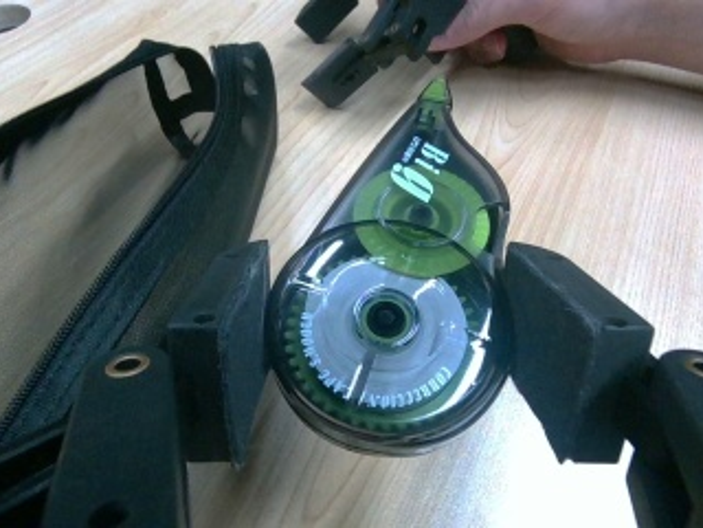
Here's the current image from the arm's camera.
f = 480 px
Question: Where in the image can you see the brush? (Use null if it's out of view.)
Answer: null

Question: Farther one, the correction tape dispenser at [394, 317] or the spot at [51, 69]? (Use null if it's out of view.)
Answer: The spot at [51, 69]

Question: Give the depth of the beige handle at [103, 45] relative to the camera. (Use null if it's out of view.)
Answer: null

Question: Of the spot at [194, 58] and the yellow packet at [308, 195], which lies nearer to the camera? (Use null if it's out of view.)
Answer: null

